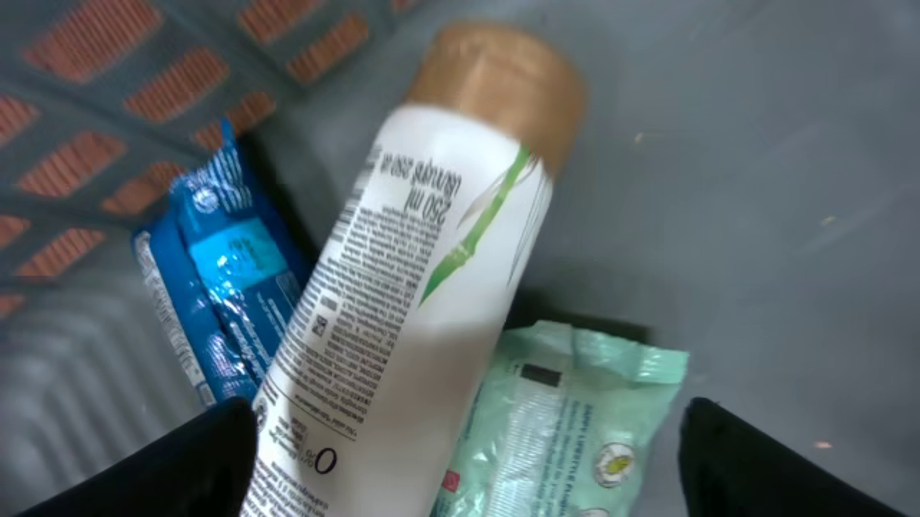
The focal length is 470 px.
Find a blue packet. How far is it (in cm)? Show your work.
Pixel: (250, 264)
Edge pixels: (198, 275), (285, 227)
Span in pixels = √((285 − 198)² + (275 − 227)²) = 99 px
Physical span ≈ 2.9 cm
Depth = focal length × physical span ÷ span in pixels = 470 × 2.9 ÷ 99 = 13.8 cm
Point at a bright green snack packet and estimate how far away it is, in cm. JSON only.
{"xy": [580, 388], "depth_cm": 13.2}
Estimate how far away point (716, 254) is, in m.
0.152
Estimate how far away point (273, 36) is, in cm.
12.4
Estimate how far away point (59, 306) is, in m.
0.170
